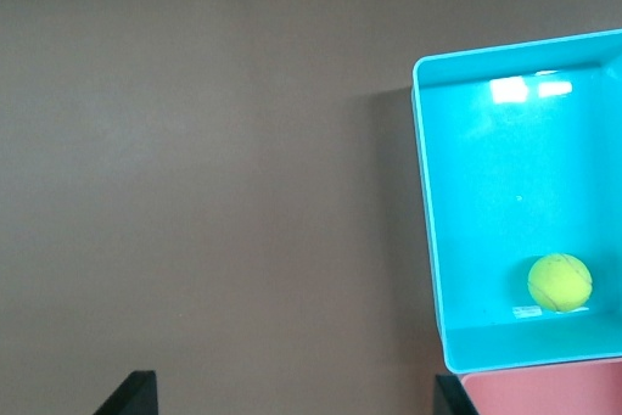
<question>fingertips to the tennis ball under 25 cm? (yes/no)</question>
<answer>No</answer>
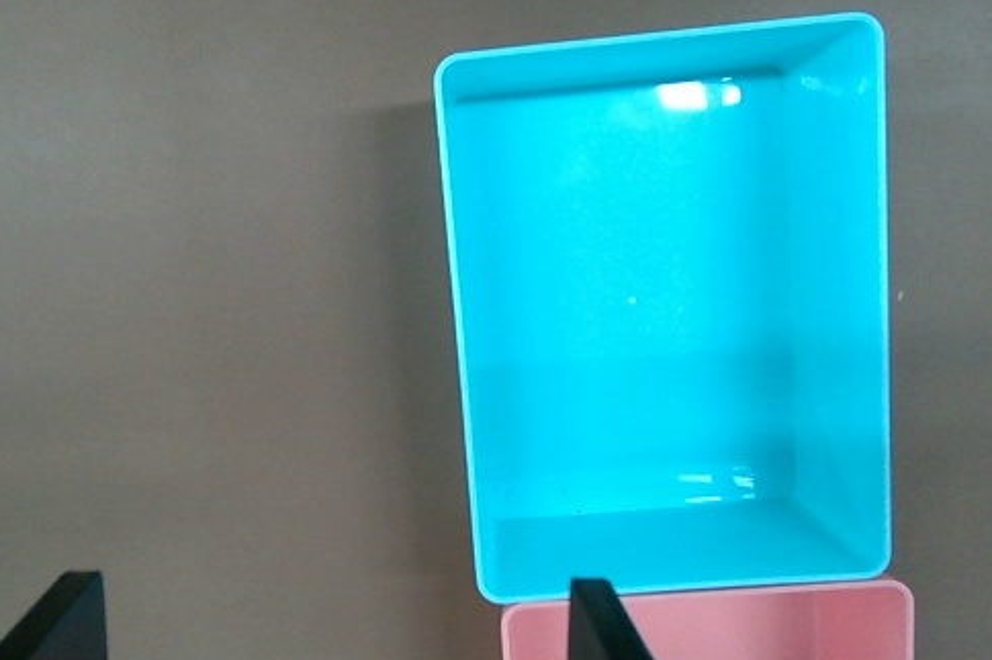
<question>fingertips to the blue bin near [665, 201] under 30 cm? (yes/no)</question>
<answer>No</answer>
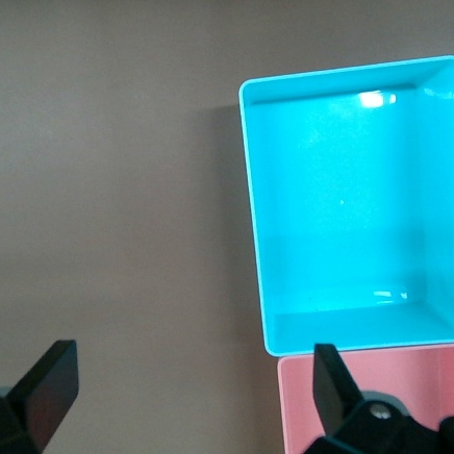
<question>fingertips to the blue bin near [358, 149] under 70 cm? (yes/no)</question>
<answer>Yes</answer>
